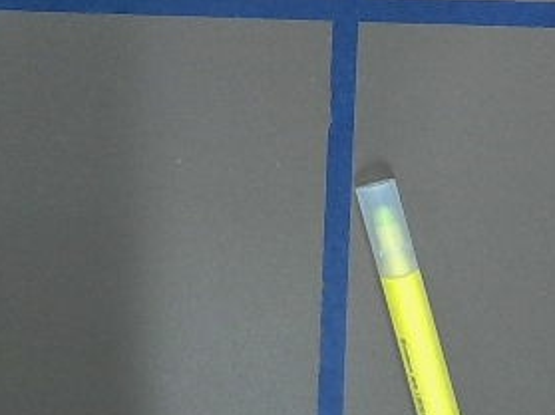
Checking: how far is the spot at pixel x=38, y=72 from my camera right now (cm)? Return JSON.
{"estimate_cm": 36}
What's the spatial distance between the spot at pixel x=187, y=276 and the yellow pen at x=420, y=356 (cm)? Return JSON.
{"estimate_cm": 10}
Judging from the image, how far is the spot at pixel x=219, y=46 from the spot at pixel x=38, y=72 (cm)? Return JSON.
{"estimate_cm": 7}
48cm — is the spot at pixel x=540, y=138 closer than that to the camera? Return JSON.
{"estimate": true}
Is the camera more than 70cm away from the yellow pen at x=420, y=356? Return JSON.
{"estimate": false}
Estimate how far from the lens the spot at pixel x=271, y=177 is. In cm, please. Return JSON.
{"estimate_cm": 37}
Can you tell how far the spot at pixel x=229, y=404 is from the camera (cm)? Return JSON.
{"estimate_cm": 38}
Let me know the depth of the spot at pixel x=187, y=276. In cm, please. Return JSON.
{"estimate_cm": 37}
